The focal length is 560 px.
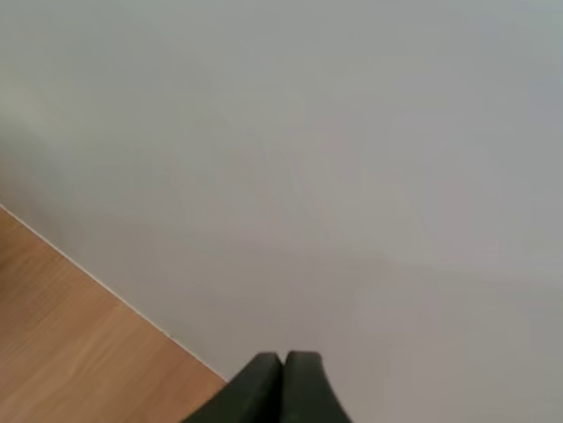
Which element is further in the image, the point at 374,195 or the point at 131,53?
the point at 131,53

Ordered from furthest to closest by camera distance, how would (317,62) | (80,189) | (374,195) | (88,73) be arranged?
(80,189), (88,73), (374,195), (317,62)

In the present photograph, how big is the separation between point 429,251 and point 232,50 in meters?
0.166

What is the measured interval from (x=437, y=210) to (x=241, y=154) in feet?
0.444

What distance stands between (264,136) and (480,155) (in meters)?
0.136

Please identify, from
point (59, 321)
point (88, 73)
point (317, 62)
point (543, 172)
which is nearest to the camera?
point (543, 172)

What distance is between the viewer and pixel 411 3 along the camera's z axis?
0.257 meters

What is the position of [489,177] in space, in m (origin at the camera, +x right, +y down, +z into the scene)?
(0.109, -0.018, 0.282)

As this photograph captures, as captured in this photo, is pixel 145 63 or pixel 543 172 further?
pixel 145 63

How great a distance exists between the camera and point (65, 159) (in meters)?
0.491

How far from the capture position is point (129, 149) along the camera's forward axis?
434 mm

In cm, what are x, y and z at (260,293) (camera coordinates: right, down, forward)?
(-1.6, 6.5, 44.8)

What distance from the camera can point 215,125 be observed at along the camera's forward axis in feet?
1.210

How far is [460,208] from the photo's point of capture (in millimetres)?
302

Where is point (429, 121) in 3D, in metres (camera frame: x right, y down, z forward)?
(0.077, -0.047, 0.284)

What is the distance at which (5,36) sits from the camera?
437mm

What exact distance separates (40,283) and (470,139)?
17.86 inches

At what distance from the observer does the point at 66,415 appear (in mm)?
501

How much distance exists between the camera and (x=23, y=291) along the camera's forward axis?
0.559 meters

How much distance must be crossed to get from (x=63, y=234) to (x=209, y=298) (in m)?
0.175

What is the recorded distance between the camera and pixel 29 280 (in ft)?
1.862

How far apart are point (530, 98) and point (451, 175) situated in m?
0.061

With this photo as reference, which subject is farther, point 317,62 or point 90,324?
point 90,324
